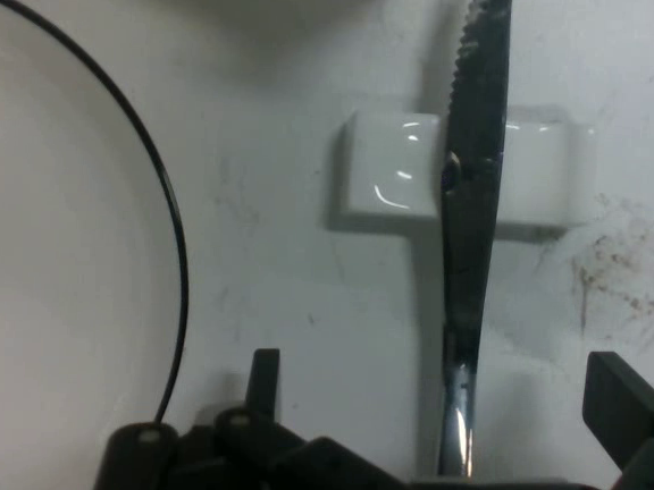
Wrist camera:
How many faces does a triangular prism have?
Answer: Five
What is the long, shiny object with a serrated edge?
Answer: A metal knife
distance camera the black-rimmed white plate located at x=41, y=314
[m]
Answer: 0.208 m.
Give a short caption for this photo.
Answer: A knife lies across a small white rest beside a black-rimmed plate, seen above a black gripper.
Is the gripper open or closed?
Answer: The gripper is open.
what is distance of the spot at x=169, y=89 to the camera
[m]
Answer: 0.210 m.
How far back from the lens is the spot at x=258, y=36 (m)?
Answer: 0.211 m.
What's the camera depth reading for the spot at x=131, y=273 (m)?
Answer: 0.208 m.
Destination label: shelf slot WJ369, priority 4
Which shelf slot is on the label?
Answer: WJ369
